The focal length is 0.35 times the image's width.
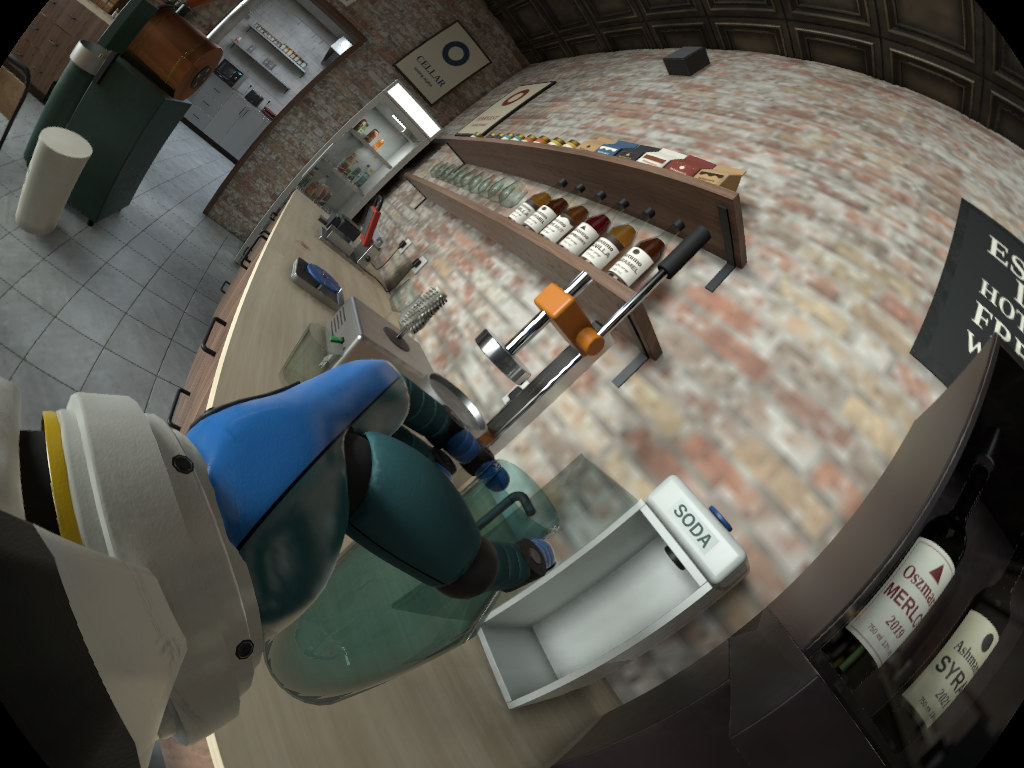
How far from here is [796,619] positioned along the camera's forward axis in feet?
0.737

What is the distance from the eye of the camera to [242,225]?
250.8cm

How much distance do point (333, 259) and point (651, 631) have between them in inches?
58.89

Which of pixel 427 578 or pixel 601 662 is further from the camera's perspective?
pixel 601 662

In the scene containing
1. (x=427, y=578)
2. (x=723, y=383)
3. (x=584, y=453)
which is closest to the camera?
(x=427, y=578)

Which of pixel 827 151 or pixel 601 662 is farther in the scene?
pixel 827 151

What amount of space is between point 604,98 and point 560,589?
7.089ft

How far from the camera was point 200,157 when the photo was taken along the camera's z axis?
2809 mm

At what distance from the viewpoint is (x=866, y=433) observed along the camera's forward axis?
1.451 feet

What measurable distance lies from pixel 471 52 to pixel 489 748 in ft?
13.779

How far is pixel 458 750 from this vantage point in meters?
0.229

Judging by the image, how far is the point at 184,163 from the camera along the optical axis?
7.665ft

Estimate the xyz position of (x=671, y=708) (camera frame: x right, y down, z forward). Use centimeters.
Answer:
(16.9, 34.4, 24.8)

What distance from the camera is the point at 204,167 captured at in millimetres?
2761

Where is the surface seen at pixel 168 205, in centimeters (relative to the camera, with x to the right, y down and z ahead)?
(-281.3, -146.2, 174.6)

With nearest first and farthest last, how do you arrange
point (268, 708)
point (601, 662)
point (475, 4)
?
1. point (268, 708)
2. point (601, 662)
3. point (475, 4)

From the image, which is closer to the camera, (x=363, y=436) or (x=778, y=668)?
(x=363, y=436)

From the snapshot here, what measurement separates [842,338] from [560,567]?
718mm

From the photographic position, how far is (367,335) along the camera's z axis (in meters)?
0.646

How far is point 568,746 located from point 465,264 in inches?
57.28

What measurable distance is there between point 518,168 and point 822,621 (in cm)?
168.8

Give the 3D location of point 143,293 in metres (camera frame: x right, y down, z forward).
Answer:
(-1.971, -0.484, 1.174)

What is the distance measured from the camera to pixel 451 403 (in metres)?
0.506
